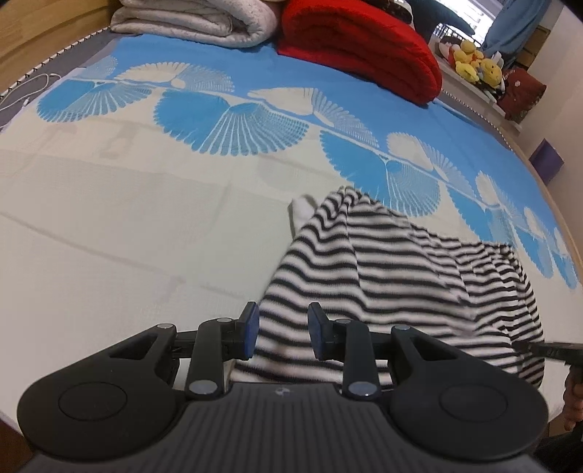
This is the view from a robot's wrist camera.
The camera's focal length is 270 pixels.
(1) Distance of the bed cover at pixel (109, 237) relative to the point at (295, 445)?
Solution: I'd say 28.7 centimetres.
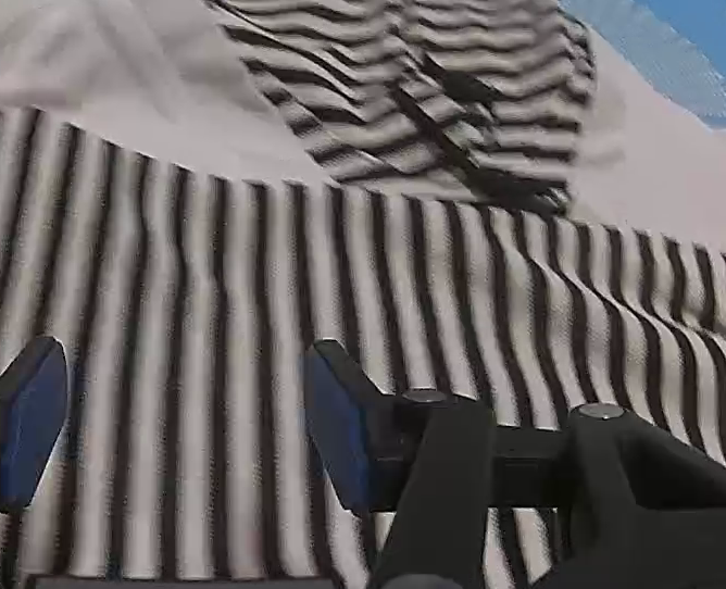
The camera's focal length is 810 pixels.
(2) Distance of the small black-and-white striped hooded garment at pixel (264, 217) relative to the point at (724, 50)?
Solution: I'd say 36.0 centimetres.
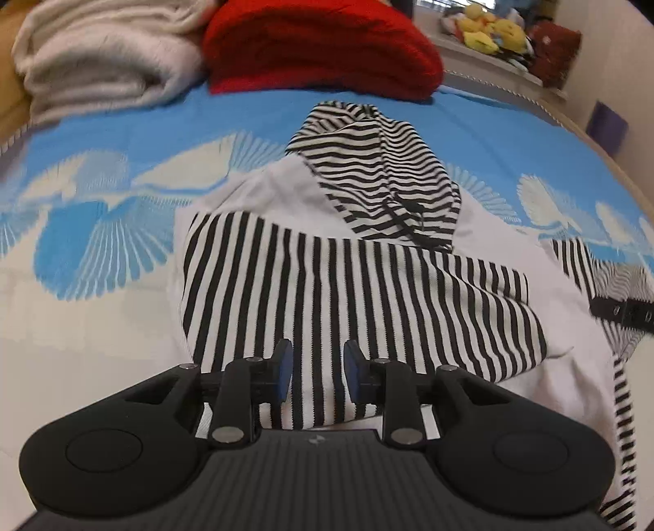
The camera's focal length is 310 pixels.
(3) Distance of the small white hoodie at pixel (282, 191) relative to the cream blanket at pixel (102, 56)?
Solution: I'd say 60.6 centimetres.
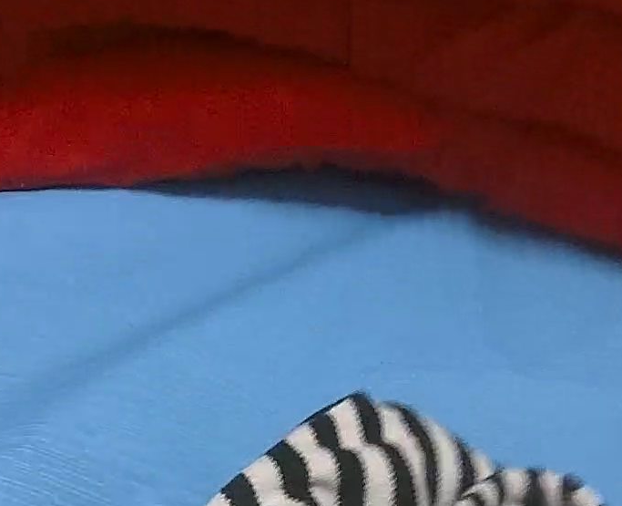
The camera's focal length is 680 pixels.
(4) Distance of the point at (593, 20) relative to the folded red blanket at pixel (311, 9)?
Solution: I'd say 10.6 centimetres.
